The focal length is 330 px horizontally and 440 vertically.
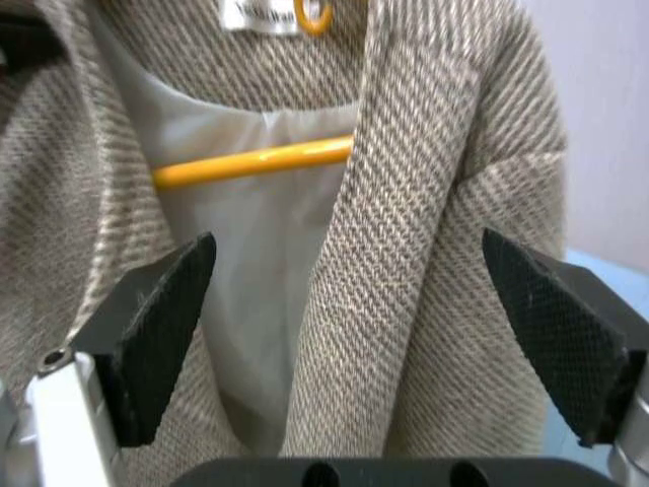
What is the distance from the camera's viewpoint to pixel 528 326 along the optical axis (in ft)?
0.313

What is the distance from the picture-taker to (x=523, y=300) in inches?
3.83

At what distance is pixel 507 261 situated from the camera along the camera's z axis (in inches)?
4.14

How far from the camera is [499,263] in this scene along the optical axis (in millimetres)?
110

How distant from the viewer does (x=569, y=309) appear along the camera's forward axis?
8.1 cm

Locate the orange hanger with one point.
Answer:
(255, 161)
